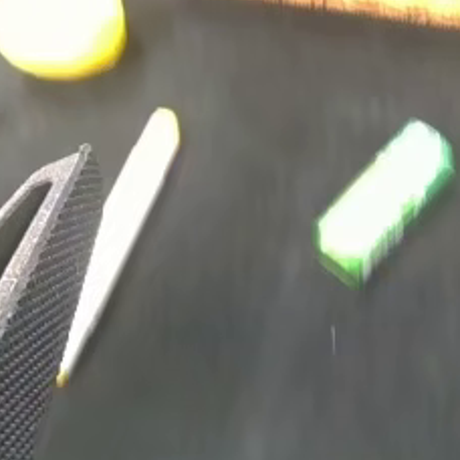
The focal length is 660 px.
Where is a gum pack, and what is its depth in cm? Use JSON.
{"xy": [386, 200], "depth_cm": 32.9}
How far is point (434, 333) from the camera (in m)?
0.311
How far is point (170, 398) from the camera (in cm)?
31.0
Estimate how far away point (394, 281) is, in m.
0.327
